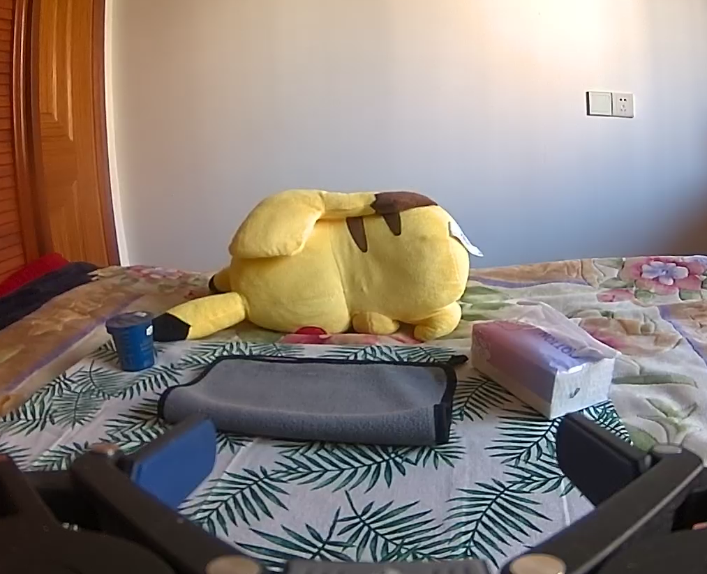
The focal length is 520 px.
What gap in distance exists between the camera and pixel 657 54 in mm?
1435

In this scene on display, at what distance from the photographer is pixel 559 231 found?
1.687 meters

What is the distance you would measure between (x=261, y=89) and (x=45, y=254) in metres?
1.071

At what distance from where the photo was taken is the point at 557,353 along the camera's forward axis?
0.486 m

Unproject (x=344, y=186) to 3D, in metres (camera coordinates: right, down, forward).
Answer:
(-0.034, -0.357, 1.817)

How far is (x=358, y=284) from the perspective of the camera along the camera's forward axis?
0.786 metres

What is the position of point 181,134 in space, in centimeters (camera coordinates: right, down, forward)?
(-67.7, -59.7, 189.0)

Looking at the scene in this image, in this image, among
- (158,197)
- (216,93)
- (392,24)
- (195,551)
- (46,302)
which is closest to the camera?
(195,551)

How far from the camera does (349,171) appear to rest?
5.902 feet

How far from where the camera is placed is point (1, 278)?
893 millimetres

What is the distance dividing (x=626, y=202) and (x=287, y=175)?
1.213 m

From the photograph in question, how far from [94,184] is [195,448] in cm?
206.9

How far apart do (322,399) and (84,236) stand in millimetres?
1675

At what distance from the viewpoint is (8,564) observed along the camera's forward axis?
1.97 inches

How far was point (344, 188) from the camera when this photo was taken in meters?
1.819

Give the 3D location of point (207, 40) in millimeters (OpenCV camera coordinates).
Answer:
(-570, -940, 1768)

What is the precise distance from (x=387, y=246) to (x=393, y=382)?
10.71 inches

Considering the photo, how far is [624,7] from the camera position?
1420 mm

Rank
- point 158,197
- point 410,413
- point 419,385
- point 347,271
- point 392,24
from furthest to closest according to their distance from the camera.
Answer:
point 158,197
point 392,24
point 347,271
point 419,385
point 410,413

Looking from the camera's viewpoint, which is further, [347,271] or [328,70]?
[328,70]

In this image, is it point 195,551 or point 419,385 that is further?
point 419,385

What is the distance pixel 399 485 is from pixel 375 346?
35.0 cm

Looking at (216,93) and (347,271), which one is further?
(216,93)
